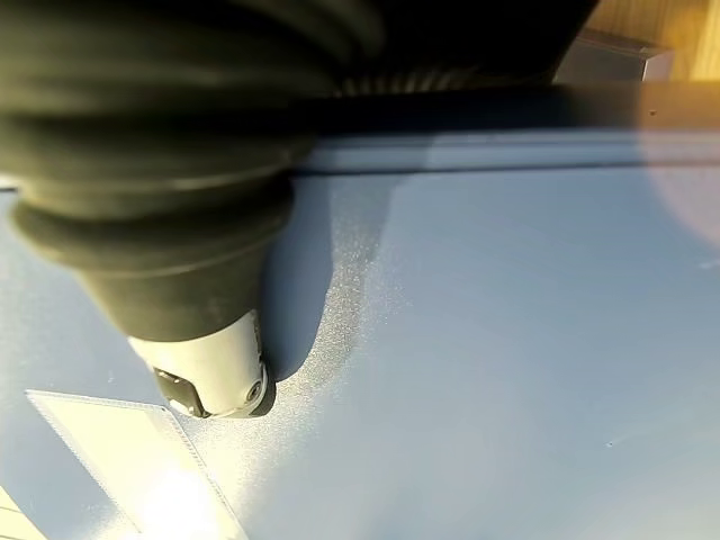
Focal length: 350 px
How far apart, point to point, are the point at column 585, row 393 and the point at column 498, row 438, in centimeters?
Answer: 2.4
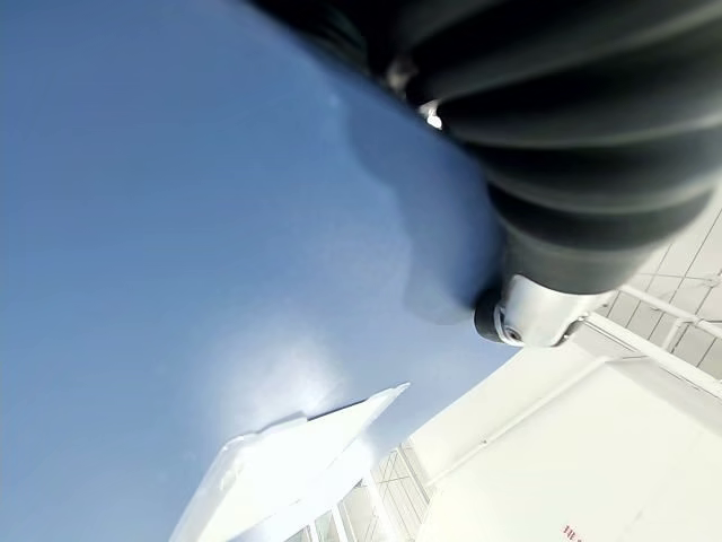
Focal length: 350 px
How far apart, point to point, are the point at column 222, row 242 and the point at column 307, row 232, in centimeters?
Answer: 1.7
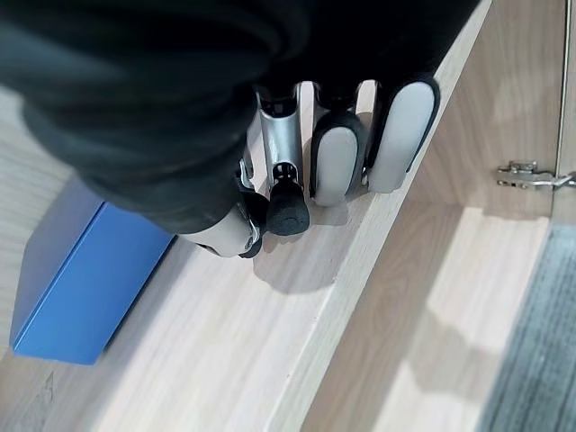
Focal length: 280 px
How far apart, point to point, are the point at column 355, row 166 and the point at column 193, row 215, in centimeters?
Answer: 5.8
